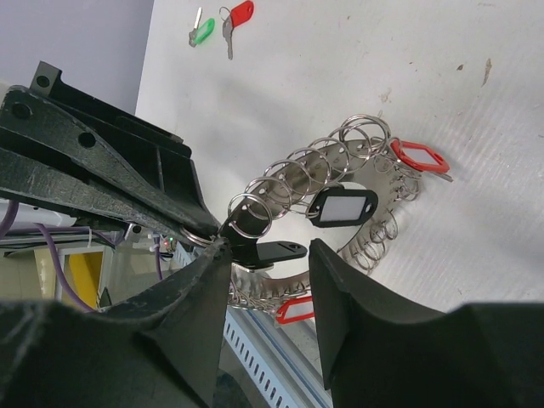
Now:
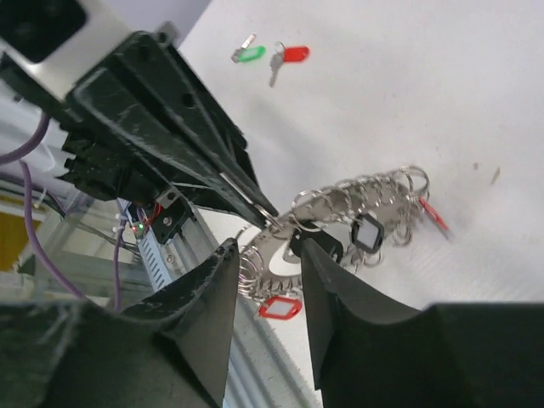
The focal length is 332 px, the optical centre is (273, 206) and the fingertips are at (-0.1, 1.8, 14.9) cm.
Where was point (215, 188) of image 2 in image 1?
[141, 222]
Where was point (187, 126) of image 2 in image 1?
[95, 167]
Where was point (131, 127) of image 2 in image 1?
[43, 190]
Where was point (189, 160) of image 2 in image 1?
[108, 202]
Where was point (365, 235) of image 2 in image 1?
[337, 212]
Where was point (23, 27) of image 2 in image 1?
out of view
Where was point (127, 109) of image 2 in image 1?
[32, 174]
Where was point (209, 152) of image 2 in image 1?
[124, 187]
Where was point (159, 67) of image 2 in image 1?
[41, 118]
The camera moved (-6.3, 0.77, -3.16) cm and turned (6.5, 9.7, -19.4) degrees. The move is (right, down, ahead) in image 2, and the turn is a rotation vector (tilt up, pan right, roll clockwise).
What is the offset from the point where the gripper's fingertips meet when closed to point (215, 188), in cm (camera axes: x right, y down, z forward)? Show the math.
In image 1: (141, 222)
Lens distortion: small
Corrected for the turn = (141, 222) rotated by (-6.5, -9.7, 19.4) degrees = (67, 203)
Disparity in x = 67 − 215 = -148 px
Pixels from centre = 67 − 273 = -206 px
Depth = (focal length × move right − pixels from centre × move ahead) / disparity = (332 × (-6.3) − (-206) × (-3.16)) / (-148) = (-2091.6 − 650.96) / (-148) = -2742.56 / (-148) = 18.5 cm
Right of the camera = (x − centre x) × depth / focal length = (215 − 273) × 18.5 / 332 = -3.2 cm
Down from the camera = (y − centre y) × depth / focal length = (188 − 206) × 18.5 / 332 = -1.0 cm
From the fingertips = (right, down, depth) − fingertips = (-3.2, -1.0, 18.5) − (-0.1, 1.8, 14.9) = (-3.1, -2.8, 3.6) cm
Between the fingers? no
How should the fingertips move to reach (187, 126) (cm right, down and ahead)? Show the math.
In image 1: (95, 167)
Lens distortion: small
Corrected for the turn = (95, 167) rotated by (-6.5, -9.7, 19.4) degrees = (40, 130)
Disparity in x = 40 − 187 = -147 px
Pixels from centre = 40 − 273 = -233 px
Depth = (focal length × move right − pixels from centre × move ahead) / disparity = (332 × (-6.3) − (-233) × (-3.16)) / (-147) = (-2091.6 − 736.28) / (-147) = -2827.88 / (-147) = 19.2 cm
Right of the camera = (x − centre x) × depth / focal length = (187 − 273) × 19.2 / 332 = -5.0 cm
Down from the camera = (y − centre y) × depth / focal length = (126 − 206) × 19.2 / 332 = -4.6 cm
From the fingertips = (right, down, depth) − fingertips = (-5.0, -4.6, 19.2) − (-0.1, 1.8, 14.9) = (-4.9, -6.4, 4.3) cm
Between the fingers? no
